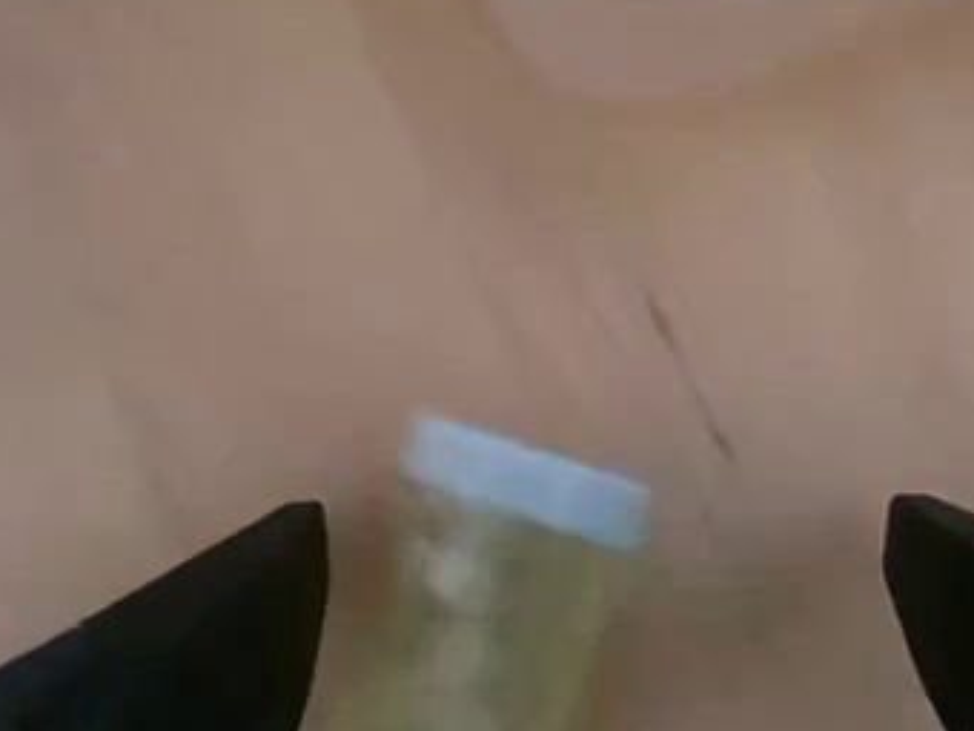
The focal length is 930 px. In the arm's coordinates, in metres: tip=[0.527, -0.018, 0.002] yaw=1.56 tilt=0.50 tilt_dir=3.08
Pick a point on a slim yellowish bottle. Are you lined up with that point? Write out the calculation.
Slim yellowish bottle: pixel (476, 660)
Where the gripper would land: (617, 543)
Gap right in the image ~ -0.017 m
Gap up in the image ~ -0.014 m
Image right, in the arm's axes = (cos(yaw), sin(yaw)) = (cos(1.56), sin(1.56)) = (0.011, 1.000)
Image up, in the arm's axes = (-sin(yaw), cos(yaw)) = (-1.000, 0.011)
Move = gap right * image right + gap up * image up = -0.017 * (0.011, 1.000) + (-0.014) * (-1.000, 0.011) = (0.014, -0.017) m
Target = tip + move = (0.527, -0.018) + (0.014, -0.017) = (0.541, -0.035) m
Distance to move = sqrt(0.014**2 + (-0.017)**2) = 0.022 m
Lined up (within 0.02 m)? 0.022 >= 0.02, so no
